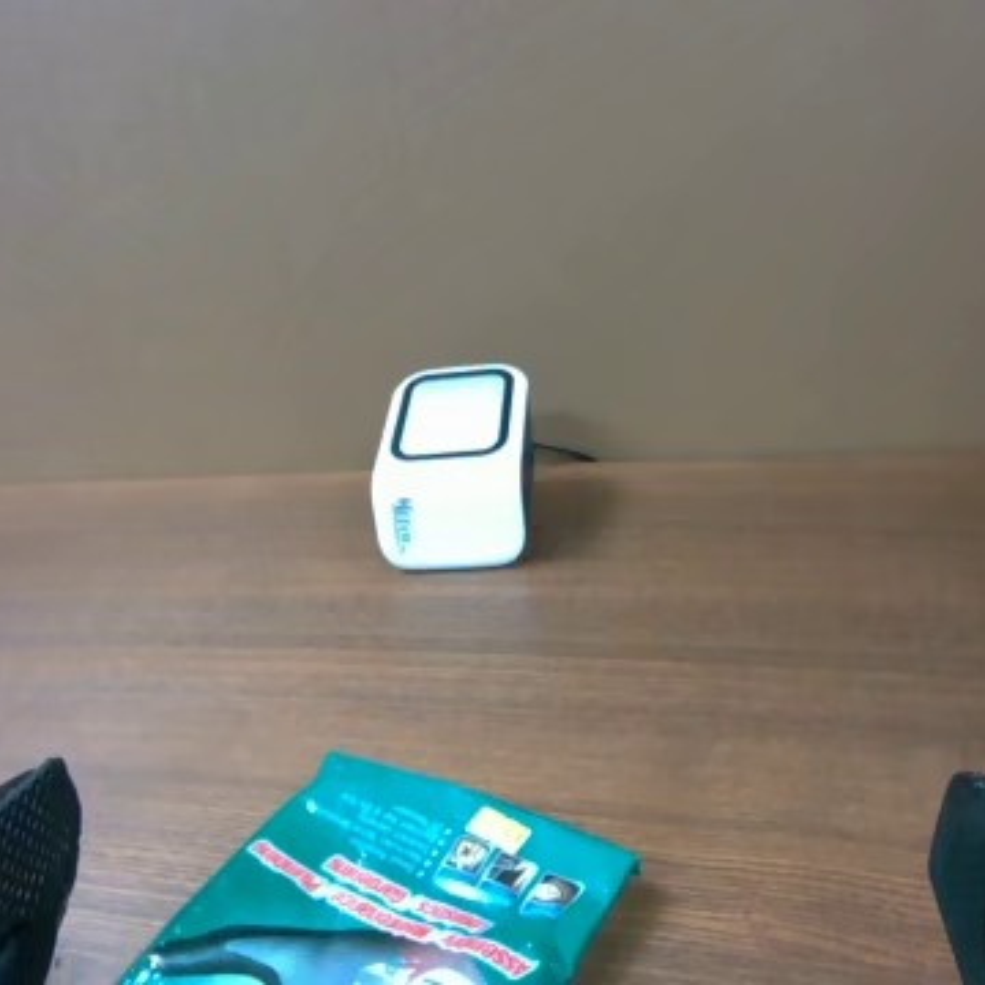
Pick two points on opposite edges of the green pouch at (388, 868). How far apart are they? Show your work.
Actual span ≈ 14.4 cm
Edge pixels: (222, 868), (636, 868)
Apparent span = 636 - 222 = 414 px
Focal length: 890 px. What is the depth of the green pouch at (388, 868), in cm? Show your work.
Depth = focal length × actual span / apparent span = 890 × 14.4 / 414 = 31.0 cm
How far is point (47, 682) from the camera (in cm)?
47.8
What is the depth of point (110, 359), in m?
0.699
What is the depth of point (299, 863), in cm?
31.3
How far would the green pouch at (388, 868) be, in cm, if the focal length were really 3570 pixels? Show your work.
Depth = focal length × actual span / apparent span = 3570 × 14.4 / 414 = 124.2 cm
